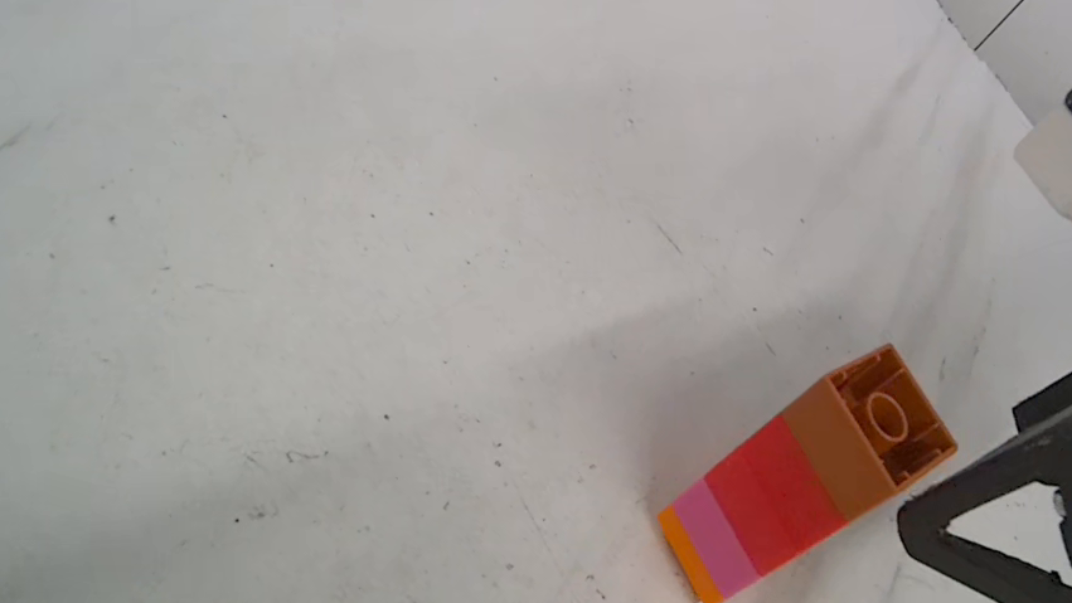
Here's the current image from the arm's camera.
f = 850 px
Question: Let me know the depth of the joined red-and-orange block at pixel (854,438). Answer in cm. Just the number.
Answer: 20.9

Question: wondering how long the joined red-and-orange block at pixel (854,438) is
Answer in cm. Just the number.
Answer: 8.8

